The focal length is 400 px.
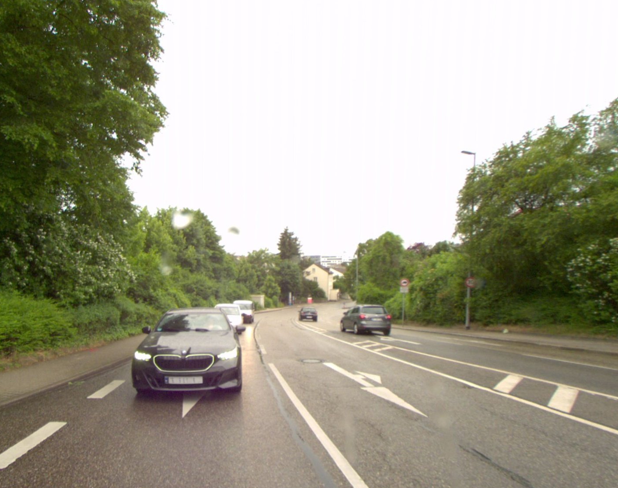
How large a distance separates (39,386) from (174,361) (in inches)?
132

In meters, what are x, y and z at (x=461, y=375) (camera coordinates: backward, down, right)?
(-9.73, 3.06, 3.34)

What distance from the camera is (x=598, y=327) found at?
18.2 metres

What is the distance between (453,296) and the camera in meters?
27.0

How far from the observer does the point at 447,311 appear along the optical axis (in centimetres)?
2756

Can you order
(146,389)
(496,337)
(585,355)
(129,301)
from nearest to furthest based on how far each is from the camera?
(146,389) → (585,355) → (129,301) → (496,337)

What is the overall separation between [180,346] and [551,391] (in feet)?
22.8

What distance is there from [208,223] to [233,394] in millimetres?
59075

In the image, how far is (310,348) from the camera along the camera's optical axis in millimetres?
14459

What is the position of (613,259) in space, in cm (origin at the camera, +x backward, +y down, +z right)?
(-1749, 82, 1070)

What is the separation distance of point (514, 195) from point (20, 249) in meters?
20.4

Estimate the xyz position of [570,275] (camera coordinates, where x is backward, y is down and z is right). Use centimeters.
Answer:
(-1891, 152, 1017)

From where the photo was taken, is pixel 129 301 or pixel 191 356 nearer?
pixel 191 356

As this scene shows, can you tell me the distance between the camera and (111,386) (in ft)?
23.9

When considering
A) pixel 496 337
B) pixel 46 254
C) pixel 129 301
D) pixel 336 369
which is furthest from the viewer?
pixel 496 337

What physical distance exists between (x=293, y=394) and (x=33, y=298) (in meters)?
9.22

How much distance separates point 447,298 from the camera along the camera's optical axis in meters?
27.7

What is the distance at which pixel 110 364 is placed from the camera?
9091 mm

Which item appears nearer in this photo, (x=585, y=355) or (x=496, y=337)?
(x=585, y=355)

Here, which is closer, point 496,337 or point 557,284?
point 496,337

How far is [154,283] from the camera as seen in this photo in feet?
76.5

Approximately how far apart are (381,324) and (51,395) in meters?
16.0

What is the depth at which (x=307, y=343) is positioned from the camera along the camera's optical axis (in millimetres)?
16429
